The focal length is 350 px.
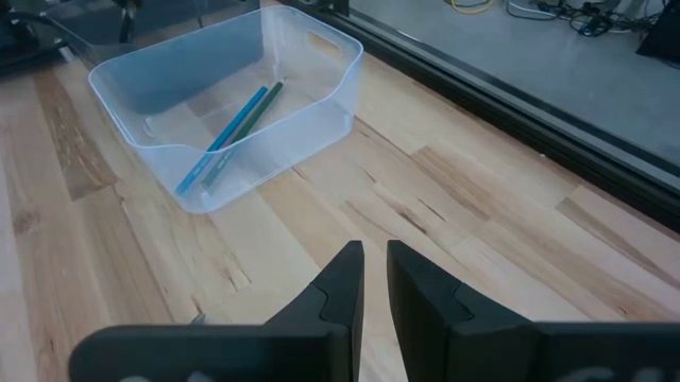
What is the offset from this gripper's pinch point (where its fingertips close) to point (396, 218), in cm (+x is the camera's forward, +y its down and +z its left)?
(16.5, 0.1, -3.3)

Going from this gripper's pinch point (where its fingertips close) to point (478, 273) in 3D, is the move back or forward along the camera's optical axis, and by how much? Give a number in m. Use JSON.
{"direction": "forward", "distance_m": 0.132}

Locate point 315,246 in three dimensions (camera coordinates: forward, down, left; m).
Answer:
(0.259, 0.040, 0.020)

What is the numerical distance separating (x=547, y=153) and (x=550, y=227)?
0.08 meters

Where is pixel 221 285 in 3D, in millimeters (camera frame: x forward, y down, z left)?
(240, 64, 84)

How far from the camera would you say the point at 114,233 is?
0.27 metres

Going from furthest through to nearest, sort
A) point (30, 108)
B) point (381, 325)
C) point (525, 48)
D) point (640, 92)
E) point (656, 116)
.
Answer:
point (525, 48), point (640, 92), point (656, 116), point (30, 108), point (381, 325)

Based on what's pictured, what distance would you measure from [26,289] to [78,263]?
0.110 ft

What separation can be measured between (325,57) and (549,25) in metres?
2.73

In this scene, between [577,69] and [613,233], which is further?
[577,69]

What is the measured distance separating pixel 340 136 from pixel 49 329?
0.26 meters

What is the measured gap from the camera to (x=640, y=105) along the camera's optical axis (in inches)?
68.92

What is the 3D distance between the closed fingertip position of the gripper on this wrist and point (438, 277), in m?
0.03

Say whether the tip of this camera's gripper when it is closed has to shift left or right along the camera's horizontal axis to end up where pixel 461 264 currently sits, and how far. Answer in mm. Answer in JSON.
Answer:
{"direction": "right", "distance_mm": 75}

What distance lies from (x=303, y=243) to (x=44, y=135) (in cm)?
31.1

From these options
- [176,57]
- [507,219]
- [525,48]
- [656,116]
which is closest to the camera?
[507,219]

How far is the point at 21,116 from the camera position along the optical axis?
377 millimetres

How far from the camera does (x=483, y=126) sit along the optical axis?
0.34m

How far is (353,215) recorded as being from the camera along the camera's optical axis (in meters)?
0.28

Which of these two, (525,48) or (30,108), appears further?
(525,48)

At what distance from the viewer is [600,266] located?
9.51 inches

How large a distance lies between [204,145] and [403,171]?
7.59 inches

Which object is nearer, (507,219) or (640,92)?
(507,219)

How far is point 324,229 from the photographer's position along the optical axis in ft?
0.88

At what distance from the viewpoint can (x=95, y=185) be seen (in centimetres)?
30.6

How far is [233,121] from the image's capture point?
0.34m

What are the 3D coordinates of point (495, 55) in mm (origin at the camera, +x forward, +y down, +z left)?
(2143, -867, -966)
